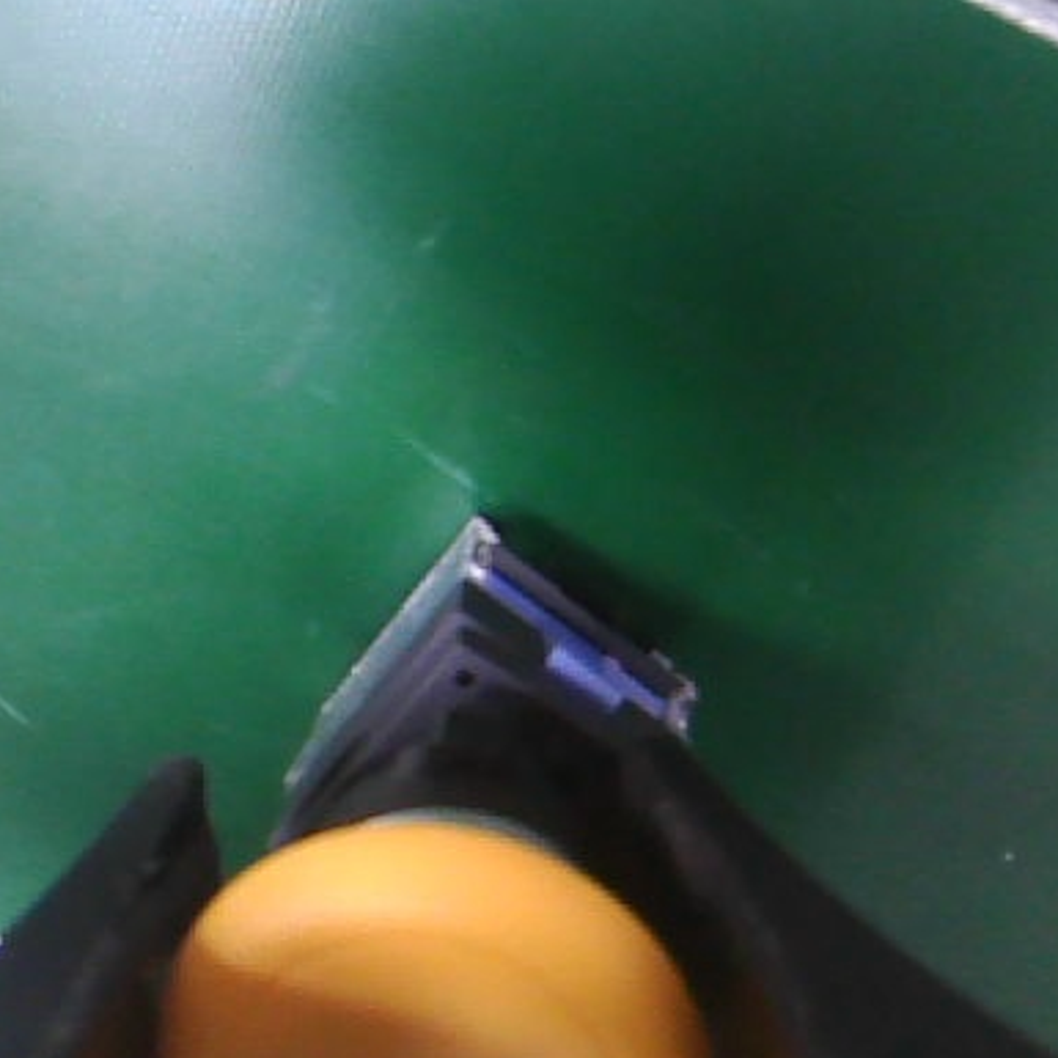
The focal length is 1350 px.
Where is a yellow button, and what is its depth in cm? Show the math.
Pixel: (416, 1001)
Edge pixels: (169, 1001), (691, 1001)
Apparent size = 691 − 169 = 522 px
True size ≈ 3.3 cm
Distance = focal length × true size ÷ apparent size = 1350 × 3.3 ÷ 522 = 8.5 cm
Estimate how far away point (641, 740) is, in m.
0.119
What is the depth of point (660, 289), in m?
0.148
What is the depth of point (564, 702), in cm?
12.1
